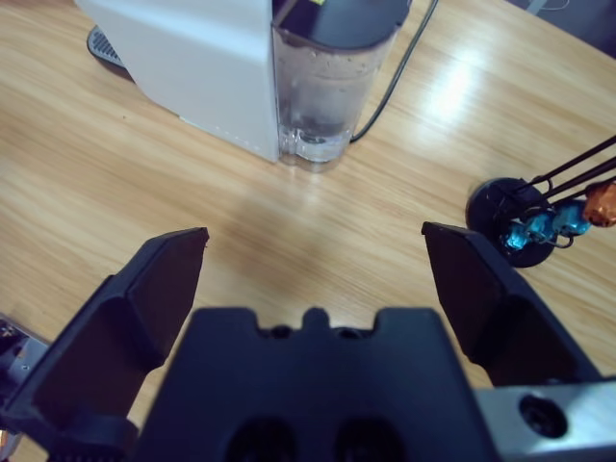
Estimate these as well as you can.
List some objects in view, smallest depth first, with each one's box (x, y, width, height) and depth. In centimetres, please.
white coffee machine: [76, 0, 334, 164]; 21.5 cm
blue coffee capsule: [552, 200, 39, 38]; 23.9 cm
blue coffee capsule: [525, 212, 30, 32]; 26.9 cm
blue coffee capsule: [501, 222, 29, 29]; 29.8 cm
black capsule holder: [466, 136, 150, 132]; 33.4 cm

